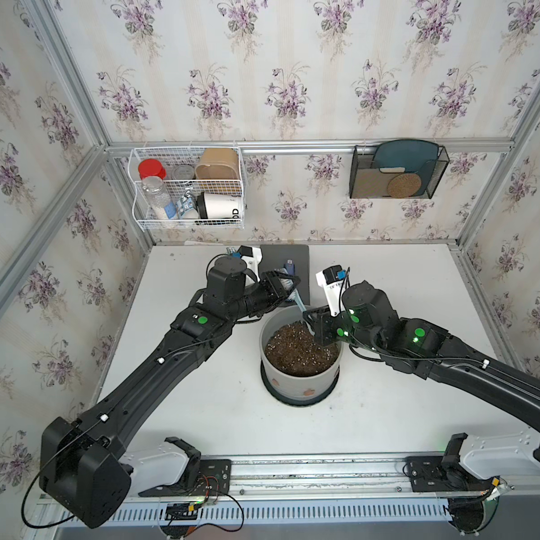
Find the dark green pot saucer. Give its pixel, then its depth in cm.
(297, 402), 83.4 cm
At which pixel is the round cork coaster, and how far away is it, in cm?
(401, 185), 98.7 cm
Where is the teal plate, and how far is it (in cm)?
(420, 161), 95.3 cm
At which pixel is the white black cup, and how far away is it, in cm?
(210, 205), 95.0 cm
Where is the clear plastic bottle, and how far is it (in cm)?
(157, 198), 92.5 cm
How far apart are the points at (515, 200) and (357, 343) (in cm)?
78.9
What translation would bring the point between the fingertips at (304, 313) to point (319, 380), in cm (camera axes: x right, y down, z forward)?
3.2, 14.9, 1.4
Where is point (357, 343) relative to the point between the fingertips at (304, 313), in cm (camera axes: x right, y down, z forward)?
8.9, 3.6, -13.4
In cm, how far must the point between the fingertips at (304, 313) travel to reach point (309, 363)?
17.6
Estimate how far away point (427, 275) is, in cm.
113.0
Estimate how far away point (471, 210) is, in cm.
117.3
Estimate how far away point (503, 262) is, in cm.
106.9
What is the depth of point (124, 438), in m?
0.420
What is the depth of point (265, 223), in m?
1.209
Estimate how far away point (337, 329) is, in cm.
60.6
